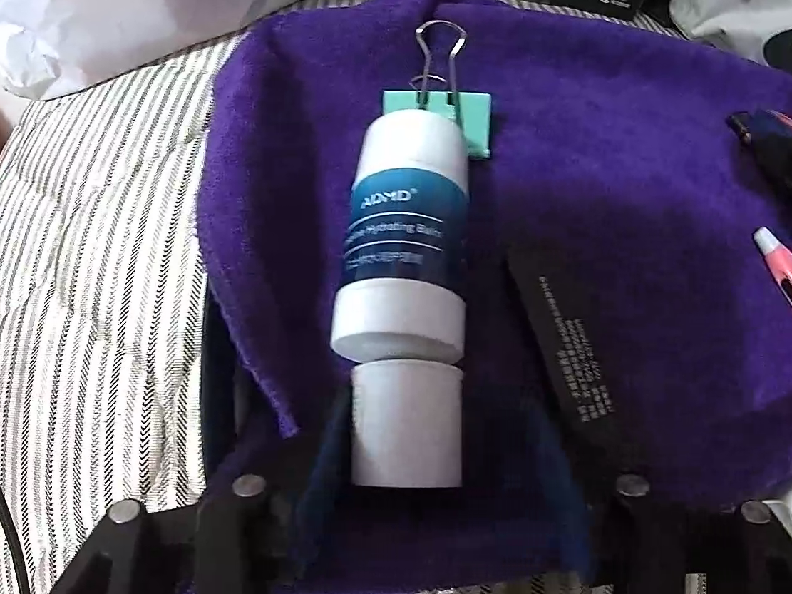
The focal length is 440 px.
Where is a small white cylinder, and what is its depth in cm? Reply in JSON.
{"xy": [404, 401], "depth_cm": 10.2}
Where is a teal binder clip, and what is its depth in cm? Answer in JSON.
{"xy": [468, 109], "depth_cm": 15.9}
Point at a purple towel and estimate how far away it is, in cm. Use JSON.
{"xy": [618, 167], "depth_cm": 17.7}
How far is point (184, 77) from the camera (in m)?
0.186
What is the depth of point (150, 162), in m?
0.163
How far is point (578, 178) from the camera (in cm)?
17.1
